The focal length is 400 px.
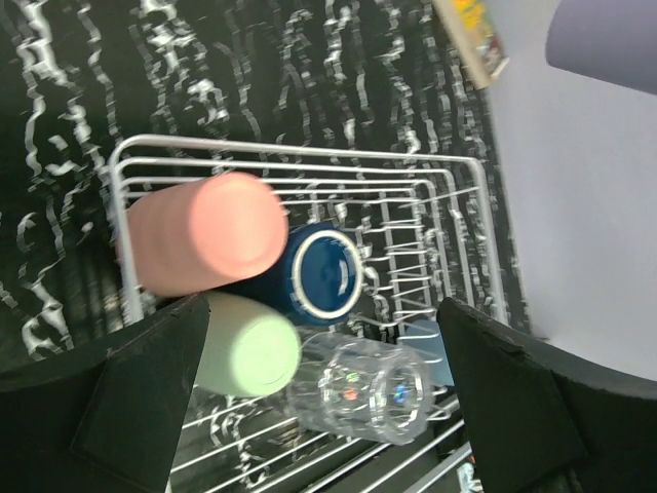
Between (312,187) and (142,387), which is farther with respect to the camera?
(312,187)

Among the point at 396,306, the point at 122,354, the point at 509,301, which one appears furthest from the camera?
the point at 509,301

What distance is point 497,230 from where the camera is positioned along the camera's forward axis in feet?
2.368

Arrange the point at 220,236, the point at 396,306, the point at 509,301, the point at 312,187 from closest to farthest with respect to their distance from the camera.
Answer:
the point at 220,236 < the point at 312,187 < the point at 396,306 < the point at 509,301

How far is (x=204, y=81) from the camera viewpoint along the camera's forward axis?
39.0cm

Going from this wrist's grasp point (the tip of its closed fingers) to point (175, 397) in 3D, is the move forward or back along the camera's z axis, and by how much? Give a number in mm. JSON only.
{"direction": "back", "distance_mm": 34}

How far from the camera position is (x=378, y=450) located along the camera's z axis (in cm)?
46.9

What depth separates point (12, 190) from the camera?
285 millimetres

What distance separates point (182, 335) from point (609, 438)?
0.105 metres

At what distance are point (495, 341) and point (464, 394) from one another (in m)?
0.031

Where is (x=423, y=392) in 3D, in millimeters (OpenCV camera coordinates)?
(71, 108, 302)

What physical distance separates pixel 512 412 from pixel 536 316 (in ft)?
2.735

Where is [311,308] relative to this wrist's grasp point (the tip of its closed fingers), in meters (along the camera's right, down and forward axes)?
(-0.012, 0.025, 0.156)

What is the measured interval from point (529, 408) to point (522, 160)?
0.823 metres

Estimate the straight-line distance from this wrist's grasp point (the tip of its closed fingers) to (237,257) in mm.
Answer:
90

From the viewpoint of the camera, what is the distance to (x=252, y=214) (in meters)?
0.230

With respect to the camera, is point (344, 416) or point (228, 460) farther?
point (228, 460)

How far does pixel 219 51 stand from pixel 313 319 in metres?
0.290

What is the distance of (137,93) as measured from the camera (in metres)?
0.348

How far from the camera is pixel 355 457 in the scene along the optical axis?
1.477ft

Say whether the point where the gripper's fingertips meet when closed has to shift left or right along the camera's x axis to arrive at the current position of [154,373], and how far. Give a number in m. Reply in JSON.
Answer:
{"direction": "left", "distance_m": 0.043}

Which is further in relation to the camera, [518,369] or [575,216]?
[575,216]

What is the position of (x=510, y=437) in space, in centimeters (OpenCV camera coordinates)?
(4.3, 4.4, 9.3)

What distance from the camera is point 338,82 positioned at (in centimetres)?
50.7

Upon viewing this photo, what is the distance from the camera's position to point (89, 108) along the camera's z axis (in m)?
0.323

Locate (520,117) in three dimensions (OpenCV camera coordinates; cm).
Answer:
(38.1, -26.5, 79.2)

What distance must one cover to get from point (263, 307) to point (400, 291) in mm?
295
